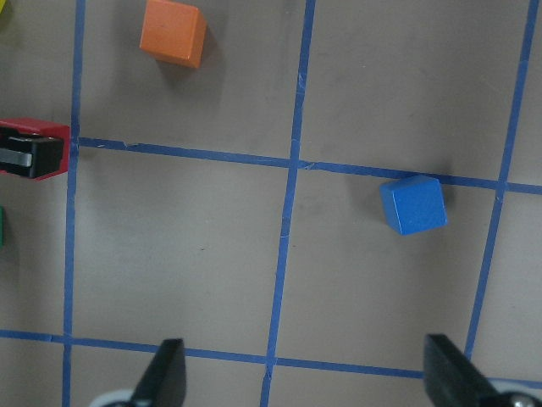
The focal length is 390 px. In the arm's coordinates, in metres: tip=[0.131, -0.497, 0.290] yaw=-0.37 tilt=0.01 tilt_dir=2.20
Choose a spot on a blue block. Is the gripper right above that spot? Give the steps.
Blue block: at (412, 201)
Where the gripper would land: (286, 231)
Gap right in the picture ≈ 0.127 m
Gap up in the picture ≈ 0.037 m
Picture right, in the arm's axes = (cos(yaw), sin(yaw)) = (cos(-0.37), sin(-0.37)) = (0.932, -0.362)
Picture up, in the arm's axes = (-sin(yaw), cos(yaw)) = (0.362, 0.932)
Move = gap right · picture right + gap up · picture up = 0.127 · (0.932, -0.362) + 0.037 · (0.362, 0.932) = (0.132, -0.011) m
New position = tip + move = (0.131, -0.497) + (0.132, -0.011) = (0.263, -0.508) m
Length of the move = √(0.132² + (-0.011)²) = 0.132 m
Lined up (within 0.02 m)? 0.132 ≥ 0.02, so no
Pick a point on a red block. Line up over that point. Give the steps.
Red block: at (30, 126)
Where the gripper would land: (286, 231)
Gap right in the picture ≈ -0.239 m
Gap up in the picture ≈ 0.114 m
Picture right, in the arm's axes = (cos(yaw), sin(yaw)) = (cos(-0.37), sin(-0.37)) = (0.932, -0.362)
Picture up, in the arm's axes = (-sin(yaw), cos(yaw)) = (0.362, 0.932)
Move = gap right · picture right + gap up · picture up = -0.239 · (0.932, -0.362) + 0.114 · (0.362, 0.932) = (-0.181, 0.193) m
New position = tip + move = (0.131, -0.497) + (-0.181, 0.193) = (-0.050, -0.304) m
Length of the move = √((-0.181)² + 0.193²) = 0.265 m
Lined up before moving (within 0.02 m)? 0.265 ≥ 0.02, so no
